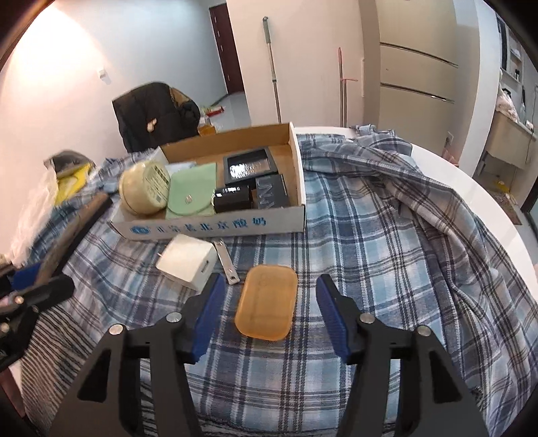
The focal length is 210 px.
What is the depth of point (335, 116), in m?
1.42
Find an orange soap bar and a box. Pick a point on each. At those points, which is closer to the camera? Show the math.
Orange soap bar: at (266, 306), depth ≈ 13.3 cm
Box: at (215, 229), depth ≈ 20.7 cm
Compare the depths: 13.3 < 20.7
Closer to the camera: orange soap bar
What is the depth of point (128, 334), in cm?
6.3
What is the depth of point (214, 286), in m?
0.11
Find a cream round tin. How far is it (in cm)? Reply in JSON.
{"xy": [143, 192], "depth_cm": 21.7}
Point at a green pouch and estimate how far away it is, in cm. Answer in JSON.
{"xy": [192, 197], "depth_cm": 24.8}
